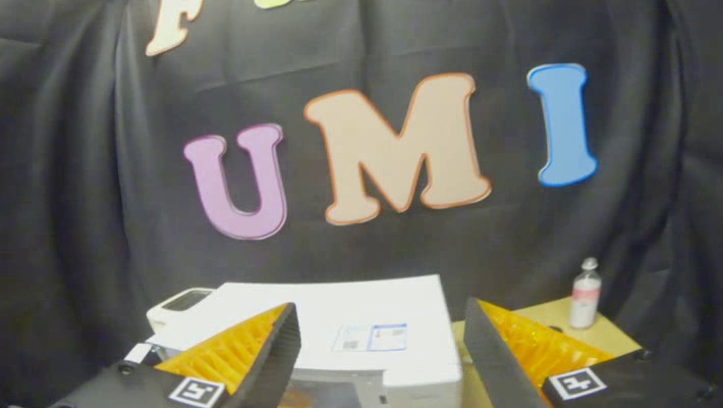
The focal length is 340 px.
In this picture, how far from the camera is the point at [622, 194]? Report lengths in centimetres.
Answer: 59.8
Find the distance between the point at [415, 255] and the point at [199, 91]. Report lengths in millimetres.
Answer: 680
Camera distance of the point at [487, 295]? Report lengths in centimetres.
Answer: 70.3
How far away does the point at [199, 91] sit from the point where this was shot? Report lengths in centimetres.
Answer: 68.9
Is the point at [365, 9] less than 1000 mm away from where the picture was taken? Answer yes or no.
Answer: Yes.
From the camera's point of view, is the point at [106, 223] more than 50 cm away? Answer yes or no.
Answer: Yes.
